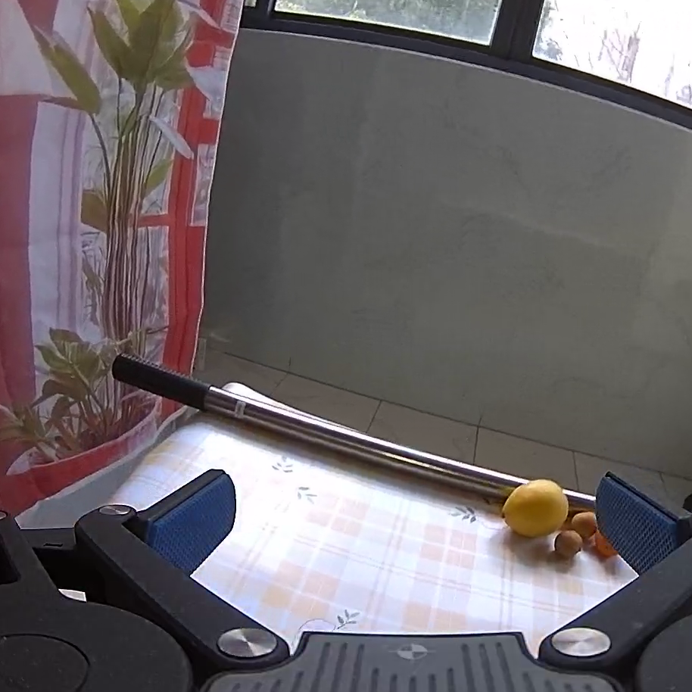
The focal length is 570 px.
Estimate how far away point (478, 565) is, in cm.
47.3
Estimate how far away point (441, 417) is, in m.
1.66
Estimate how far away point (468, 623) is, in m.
0.41
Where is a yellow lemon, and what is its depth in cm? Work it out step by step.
Position in the image: (535, 509)
Edges: (507, 523), (564, 494)
Apparent size = √((564 − 507)² + (523 − 494)²) = 64 px
Physical size ≈ 6.1 cm
Distance from the camera = focal length × physical size / apparent size = 570 × 6.1 / 64 = 54.3 cm
